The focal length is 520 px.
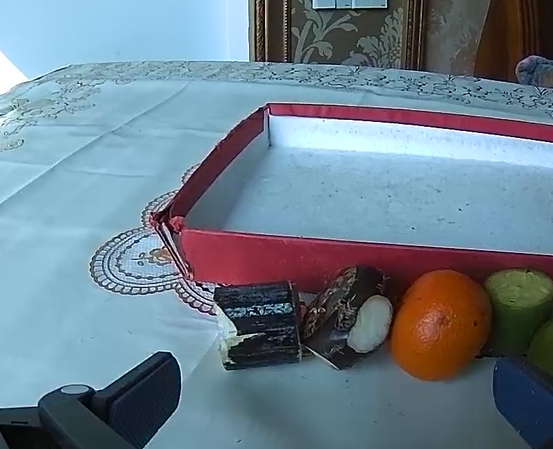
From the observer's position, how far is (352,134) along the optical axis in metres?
0.390

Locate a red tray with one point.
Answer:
[469, 268]

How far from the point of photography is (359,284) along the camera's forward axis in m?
0.191

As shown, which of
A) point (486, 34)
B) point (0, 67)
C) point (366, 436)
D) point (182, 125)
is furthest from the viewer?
point (486, 34)

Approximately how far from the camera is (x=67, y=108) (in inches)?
21.30

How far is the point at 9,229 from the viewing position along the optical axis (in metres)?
0.307

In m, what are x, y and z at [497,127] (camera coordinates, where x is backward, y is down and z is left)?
(-0.367, -0.076, -0.167)

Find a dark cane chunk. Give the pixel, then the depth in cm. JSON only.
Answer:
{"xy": [261, 334], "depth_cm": 18.8}

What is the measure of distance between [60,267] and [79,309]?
44mm

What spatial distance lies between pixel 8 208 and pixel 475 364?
0.311 m

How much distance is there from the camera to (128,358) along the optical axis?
0.683 ft

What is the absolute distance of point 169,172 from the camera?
14.81 inches

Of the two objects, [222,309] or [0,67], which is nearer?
[222,309]

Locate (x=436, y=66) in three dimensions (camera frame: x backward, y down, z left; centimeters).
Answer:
(-121.1, -39.7, -39.2)

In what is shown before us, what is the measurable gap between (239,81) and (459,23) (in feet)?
2.703

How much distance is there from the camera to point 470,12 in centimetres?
118.1

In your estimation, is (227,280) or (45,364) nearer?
(45,364)

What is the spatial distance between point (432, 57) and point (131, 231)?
108.3cm

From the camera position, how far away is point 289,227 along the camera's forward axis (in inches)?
11.79
